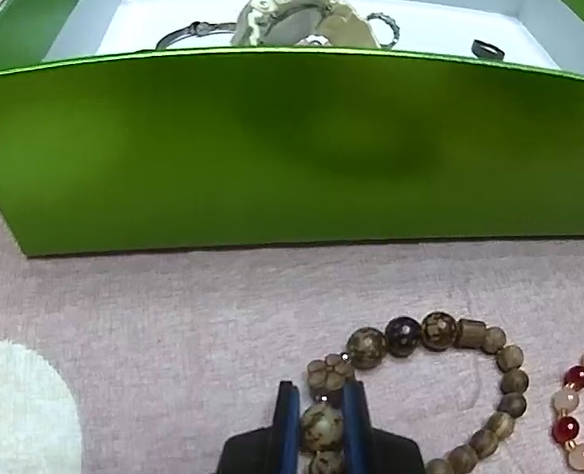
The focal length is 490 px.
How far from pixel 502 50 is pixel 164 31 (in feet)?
0.633

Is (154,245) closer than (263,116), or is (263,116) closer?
(263,116)

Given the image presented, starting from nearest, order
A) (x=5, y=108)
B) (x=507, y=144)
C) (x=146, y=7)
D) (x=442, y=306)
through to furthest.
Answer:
(x=5, y=108)
(x=507, y=144)
(x=442, y=306)
(x=146, y=7)

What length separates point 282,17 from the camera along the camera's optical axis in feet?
0.616

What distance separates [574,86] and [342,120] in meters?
0.065

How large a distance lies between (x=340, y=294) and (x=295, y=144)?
0.051 metres

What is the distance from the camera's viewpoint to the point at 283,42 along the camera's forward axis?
0.208 metres

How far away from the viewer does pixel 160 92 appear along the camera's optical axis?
0.109 m

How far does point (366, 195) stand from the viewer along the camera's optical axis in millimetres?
145

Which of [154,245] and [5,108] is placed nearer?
[5,108]

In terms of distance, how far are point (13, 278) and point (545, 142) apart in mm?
176

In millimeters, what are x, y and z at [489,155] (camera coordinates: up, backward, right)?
(25, -135, 57)

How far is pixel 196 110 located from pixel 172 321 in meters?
0.064

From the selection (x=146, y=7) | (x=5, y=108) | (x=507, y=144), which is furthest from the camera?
(x=146, y=7)

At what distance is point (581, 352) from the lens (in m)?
0.143

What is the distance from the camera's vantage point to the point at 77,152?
0.393 ft

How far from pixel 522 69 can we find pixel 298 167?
66mm

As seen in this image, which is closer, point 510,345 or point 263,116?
point 263,116

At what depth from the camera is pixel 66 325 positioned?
5.47 inches

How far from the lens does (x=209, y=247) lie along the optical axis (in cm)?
16.0

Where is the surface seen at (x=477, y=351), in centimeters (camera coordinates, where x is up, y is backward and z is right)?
(-3.5, -14.2, 5.8)

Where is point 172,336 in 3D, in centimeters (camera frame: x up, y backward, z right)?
(-2.9, -14.0, -3.6)

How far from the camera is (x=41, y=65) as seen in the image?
0.099 metres
